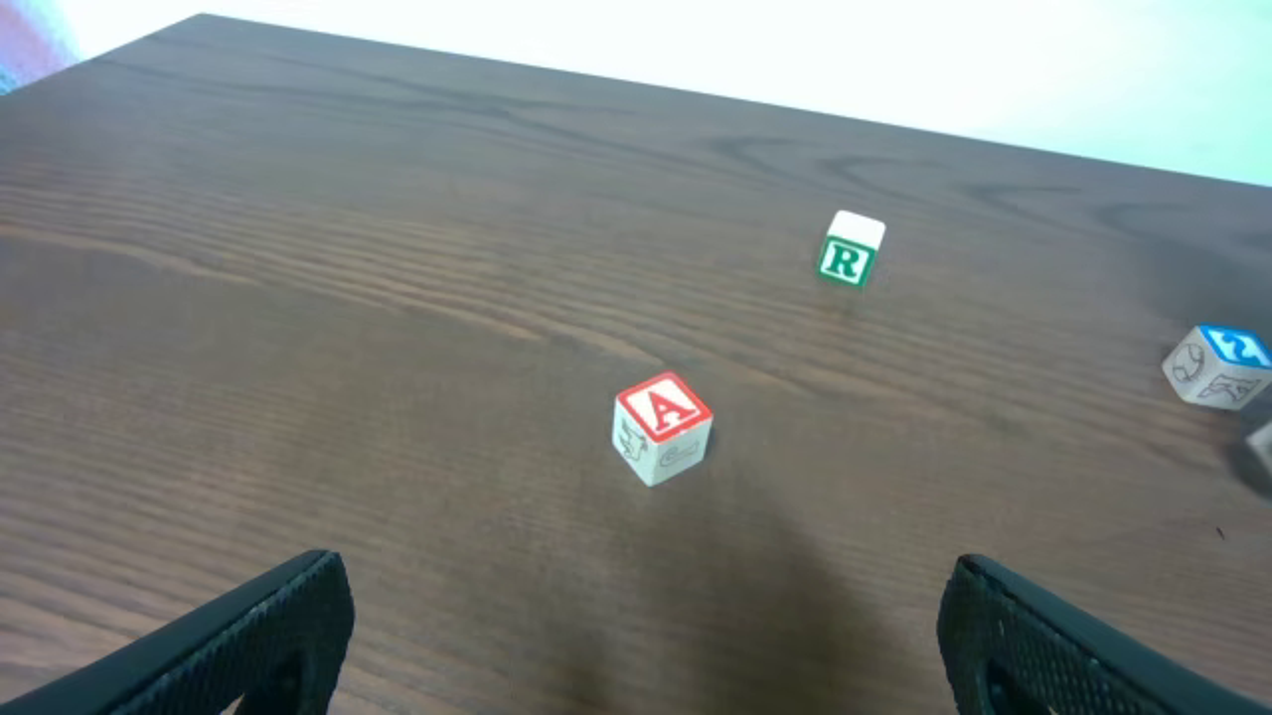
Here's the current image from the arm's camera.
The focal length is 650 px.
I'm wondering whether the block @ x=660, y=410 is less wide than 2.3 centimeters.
No.
